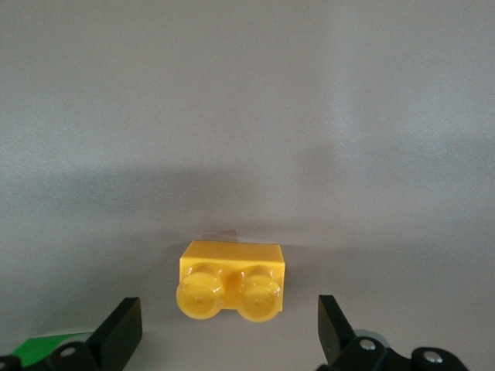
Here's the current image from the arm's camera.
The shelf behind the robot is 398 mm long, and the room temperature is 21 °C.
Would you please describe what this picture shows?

A yellow toy-style block with two round studs sits on a plain grey surface, with black gripper fingers at the lower edge and a bit of something green in the bottom left corner.

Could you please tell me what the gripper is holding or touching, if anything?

The gripper doesn't appear to be holding anything between its fingers.

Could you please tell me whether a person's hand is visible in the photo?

No, there isn't one.

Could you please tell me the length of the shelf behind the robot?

The shelf behind the robot is 398 mm long.

